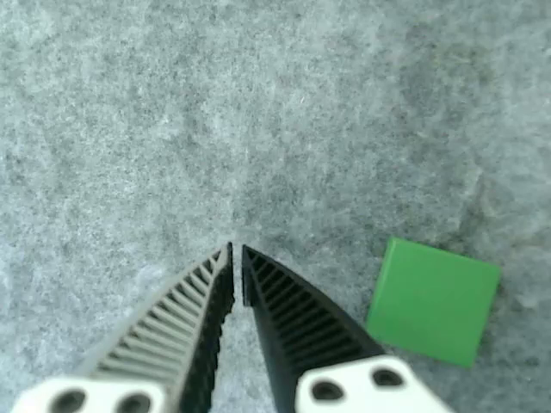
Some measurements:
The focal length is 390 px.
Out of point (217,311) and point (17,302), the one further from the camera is point (17,302).
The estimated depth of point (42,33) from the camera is 148 millimetres.
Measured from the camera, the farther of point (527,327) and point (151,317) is point (527,327).
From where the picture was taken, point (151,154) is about 149 millimetres away.
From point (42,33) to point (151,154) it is 61 millimetres.
